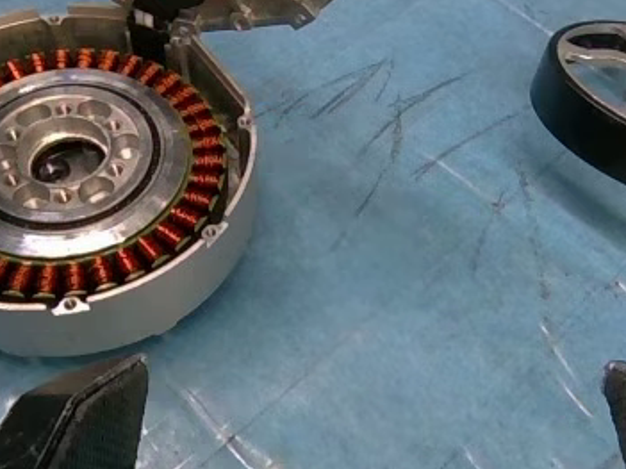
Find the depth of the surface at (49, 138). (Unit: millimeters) 178 mm.
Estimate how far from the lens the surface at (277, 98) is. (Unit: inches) 8.9 in.
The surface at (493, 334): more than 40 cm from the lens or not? No.
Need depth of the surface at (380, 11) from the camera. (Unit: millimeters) 253 mm.
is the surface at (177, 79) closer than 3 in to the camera No.
